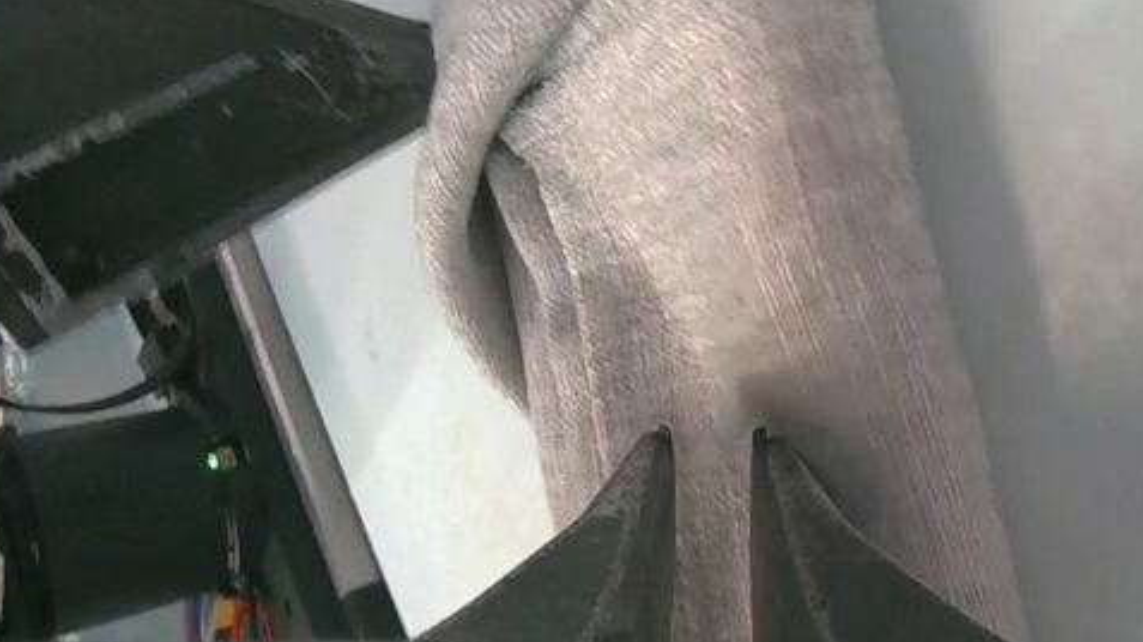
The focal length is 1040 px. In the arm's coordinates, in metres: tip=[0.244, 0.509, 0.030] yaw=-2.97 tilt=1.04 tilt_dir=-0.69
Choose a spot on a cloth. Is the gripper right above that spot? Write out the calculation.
Cloth: at (681, 269)
Spot straight below the gripper: (711, 452)
Gap right in the picture ≈ 0.001 m
Gap up in the picture ≈ 0.027 m
Picture right, in the arm's axes = (cos(yaw), sin(yaw)) = (cos(-2.97), sin(-2.97)) = (-0.985, -0.171)
Picture up, in the arm's axes = (-sin(yaw), cos(yaw)) = (0.171, -0.985)
Move = gap right × picture right + gap up × picture up = 0.001 × (-0.985, -0.171) + 0.027 × (0.171, -0.985) = (0.004, -0.027) m
Target = tip + move = (0.244, 0.509) + (0.004, -0.027) = (0.248, 0.482) m
Length of the move = √(0.004² + (-0.027)²) = 0.027 m
Lined up (within 0.02 m)? 0.027 ≥ 0.02, so no
